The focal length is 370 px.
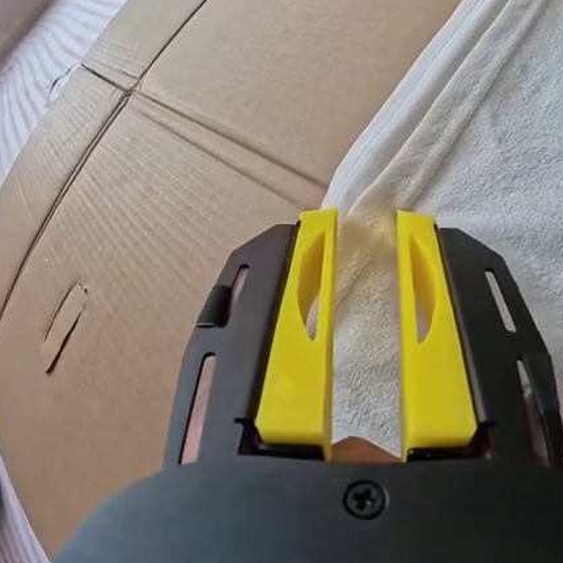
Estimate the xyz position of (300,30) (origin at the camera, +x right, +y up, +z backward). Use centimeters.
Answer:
(1.4, 33.7, -42.5)

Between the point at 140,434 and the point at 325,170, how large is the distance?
351 mm

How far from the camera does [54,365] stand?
0.511 m

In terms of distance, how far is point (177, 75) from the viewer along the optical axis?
539 mm

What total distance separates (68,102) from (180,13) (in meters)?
0.356

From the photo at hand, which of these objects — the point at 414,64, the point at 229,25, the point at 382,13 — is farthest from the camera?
the point at 229,25

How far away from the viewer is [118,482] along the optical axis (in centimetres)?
39.7

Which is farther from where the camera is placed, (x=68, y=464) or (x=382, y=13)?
(x=68, y=464)

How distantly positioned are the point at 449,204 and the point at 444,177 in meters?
0.026

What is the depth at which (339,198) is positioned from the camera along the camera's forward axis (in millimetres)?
299

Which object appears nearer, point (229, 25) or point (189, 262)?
point (189, 262)

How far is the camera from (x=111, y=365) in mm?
442

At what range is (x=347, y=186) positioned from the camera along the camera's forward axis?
0.298 meters

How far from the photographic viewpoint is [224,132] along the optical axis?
0.440 metres

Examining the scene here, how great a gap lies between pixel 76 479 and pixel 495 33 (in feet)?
2.423

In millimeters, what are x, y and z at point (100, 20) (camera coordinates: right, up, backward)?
(-640, 800, -942)

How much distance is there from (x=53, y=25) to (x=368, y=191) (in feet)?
6.193

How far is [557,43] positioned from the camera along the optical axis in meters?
0.236

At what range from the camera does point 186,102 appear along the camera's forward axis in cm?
50.1

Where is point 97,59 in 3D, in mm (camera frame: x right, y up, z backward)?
(-480, 511, -750)

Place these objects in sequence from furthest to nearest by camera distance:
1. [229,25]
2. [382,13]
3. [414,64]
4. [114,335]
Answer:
[229,25]
[114,335]
[382,13]
[414,64]

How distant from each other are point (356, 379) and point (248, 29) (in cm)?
51.7

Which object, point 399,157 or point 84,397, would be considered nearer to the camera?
point 399,157
